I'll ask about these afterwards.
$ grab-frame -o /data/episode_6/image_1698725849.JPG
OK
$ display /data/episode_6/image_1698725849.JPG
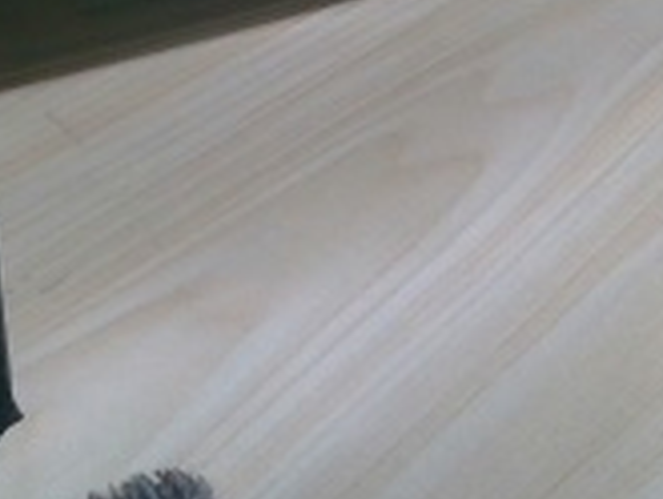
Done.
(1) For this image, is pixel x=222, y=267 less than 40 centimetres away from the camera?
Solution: Yep.
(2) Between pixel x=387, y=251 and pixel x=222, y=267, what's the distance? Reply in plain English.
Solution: It's about 4.2 centimetres.
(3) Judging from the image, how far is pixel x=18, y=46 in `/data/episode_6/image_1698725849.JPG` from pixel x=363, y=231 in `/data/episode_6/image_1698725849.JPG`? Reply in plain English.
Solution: 11.6 centimetres or so.
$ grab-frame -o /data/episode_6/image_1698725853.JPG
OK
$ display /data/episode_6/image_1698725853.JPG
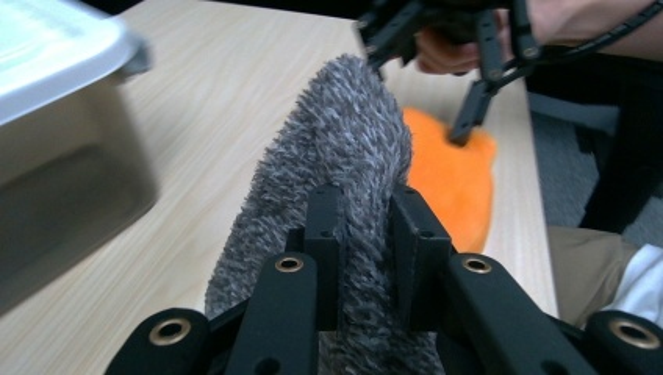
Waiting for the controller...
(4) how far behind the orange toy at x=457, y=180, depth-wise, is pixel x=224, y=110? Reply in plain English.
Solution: Around 18.1 centimetres deeper.
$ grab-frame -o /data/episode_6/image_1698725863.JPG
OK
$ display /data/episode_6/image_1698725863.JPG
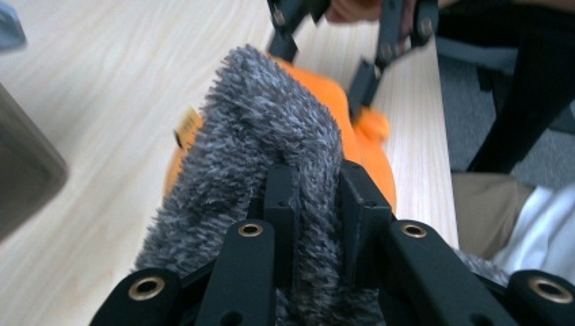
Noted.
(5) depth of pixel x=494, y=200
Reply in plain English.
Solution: Roughly 33.3 centimetres.
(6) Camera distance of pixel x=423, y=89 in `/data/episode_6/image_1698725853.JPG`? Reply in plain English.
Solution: The camera is 39.0 centimetres from pixel x=423, y=89 in `/data/episode_6/image_1698725853.JPG`.
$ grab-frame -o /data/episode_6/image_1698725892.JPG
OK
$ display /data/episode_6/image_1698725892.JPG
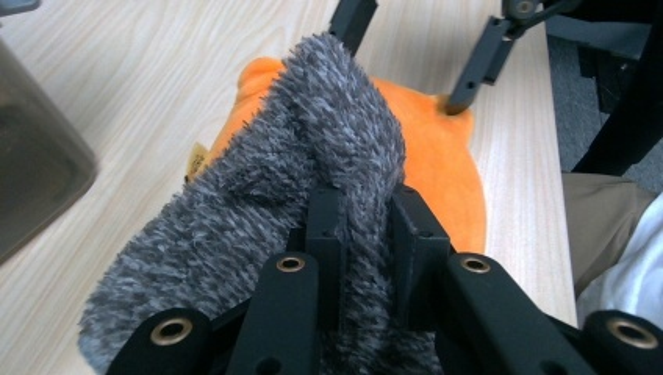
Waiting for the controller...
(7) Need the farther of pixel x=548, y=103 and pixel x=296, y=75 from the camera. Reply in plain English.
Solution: Pixel x=548, y=103, it's more distant.
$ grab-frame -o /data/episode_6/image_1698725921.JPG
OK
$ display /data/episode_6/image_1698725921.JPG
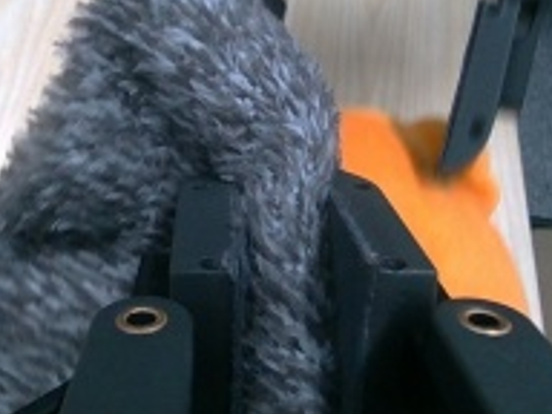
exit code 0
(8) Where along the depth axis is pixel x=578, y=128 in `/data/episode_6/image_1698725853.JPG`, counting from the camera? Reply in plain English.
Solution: I'd estimate 138.1 centimetres.
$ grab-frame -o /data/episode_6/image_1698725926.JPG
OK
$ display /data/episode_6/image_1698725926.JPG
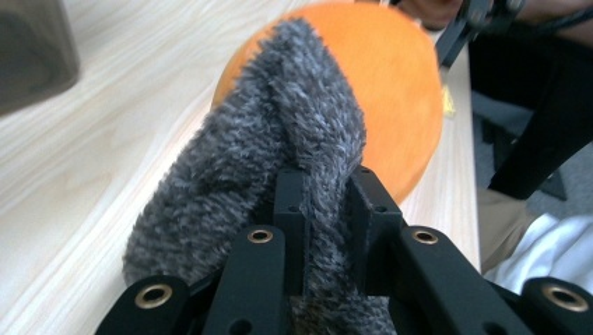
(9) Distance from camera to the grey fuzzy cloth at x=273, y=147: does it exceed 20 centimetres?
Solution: Nope.
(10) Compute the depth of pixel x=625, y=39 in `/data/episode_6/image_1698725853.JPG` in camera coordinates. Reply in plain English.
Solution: It's 30.5 centimetres away.
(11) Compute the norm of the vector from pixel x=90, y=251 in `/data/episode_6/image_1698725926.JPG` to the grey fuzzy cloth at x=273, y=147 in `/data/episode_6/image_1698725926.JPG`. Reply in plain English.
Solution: Looks like 12.5 centimetres.
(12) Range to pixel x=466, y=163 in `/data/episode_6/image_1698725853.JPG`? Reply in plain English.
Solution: 19.1 centimetres or so.
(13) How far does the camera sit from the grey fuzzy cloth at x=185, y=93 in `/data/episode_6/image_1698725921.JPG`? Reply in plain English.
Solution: It's 8.8 centimetres away.
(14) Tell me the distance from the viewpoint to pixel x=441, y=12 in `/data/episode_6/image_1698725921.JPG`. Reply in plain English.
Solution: It's roughly 32.1 centimetres from the lens.
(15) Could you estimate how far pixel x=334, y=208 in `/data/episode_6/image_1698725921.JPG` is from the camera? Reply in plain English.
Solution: Somewhere near 9.1 centimetres.
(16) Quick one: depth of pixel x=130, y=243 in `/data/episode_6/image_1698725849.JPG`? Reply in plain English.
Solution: 22.4 centimetres or so.
